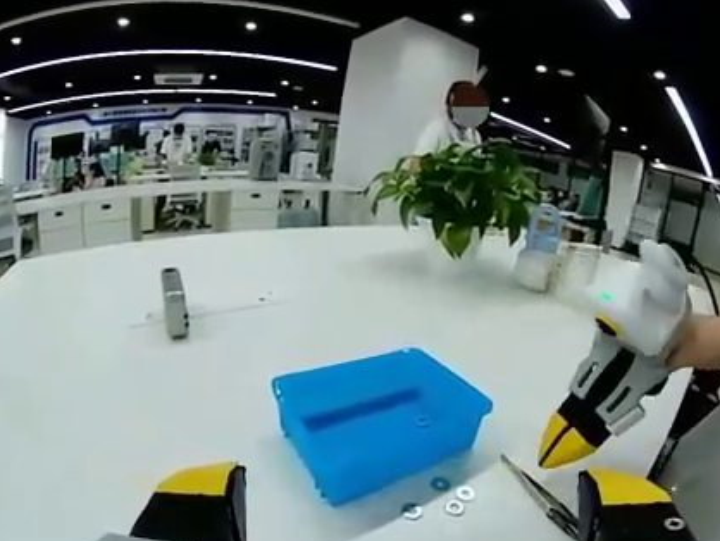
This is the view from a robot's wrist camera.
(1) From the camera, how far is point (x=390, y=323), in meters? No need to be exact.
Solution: The estimated depth of point (x=390, y=323) from the camera is 0.56 m.
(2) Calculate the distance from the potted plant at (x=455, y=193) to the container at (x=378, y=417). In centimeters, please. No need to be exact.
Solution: The estimated distance from the container at (x=378, y=417) to the potted plant at (x=455, y=193) is 50 cm.
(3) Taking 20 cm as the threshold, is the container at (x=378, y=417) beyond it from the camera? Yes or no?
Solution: Yes.
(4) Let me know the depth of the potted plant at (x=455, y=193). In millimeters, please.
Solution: Relative to the camera, the potted plant at (x=455, y=193) sits at a depth of 696 mm.
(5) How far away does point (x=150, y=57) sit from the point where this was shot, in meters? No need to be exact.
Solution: From the viewpoint of this photo, point (x=150, y=57) is 3.72 m away.
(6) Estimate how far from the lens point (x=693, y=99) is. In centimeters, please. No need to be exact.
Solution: From where the picture was taken, point (x=693, y=99) is about 224 cm away.
